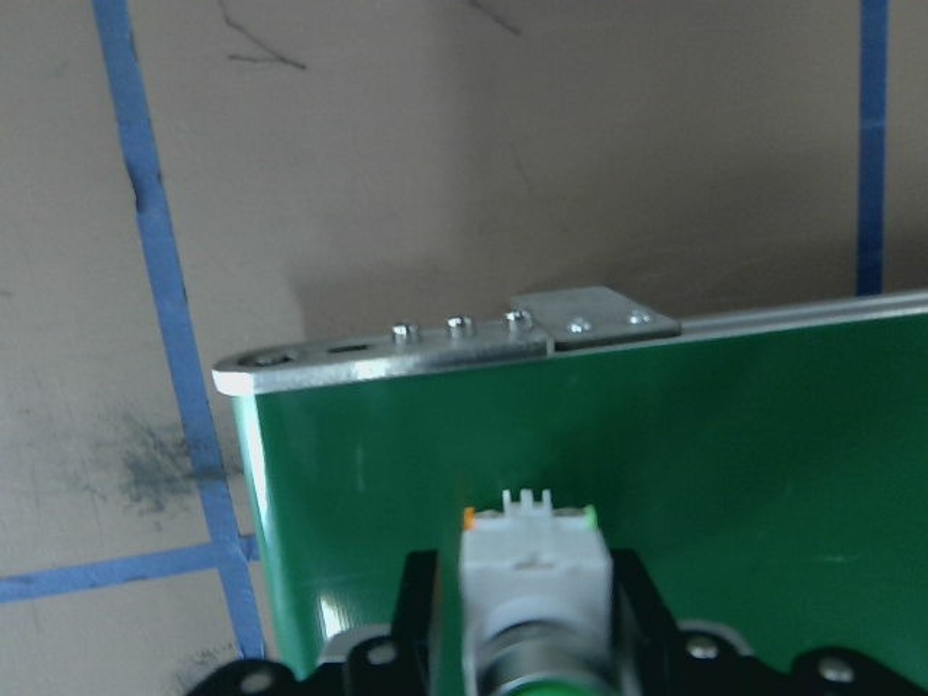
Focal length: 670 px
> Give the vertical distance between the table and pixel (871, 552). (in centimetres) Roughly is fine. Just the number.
7
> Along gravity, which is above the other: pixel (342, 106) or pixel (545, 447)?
pixel (545, 447)
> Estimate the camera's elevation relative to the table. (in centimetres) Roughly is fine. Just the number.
23
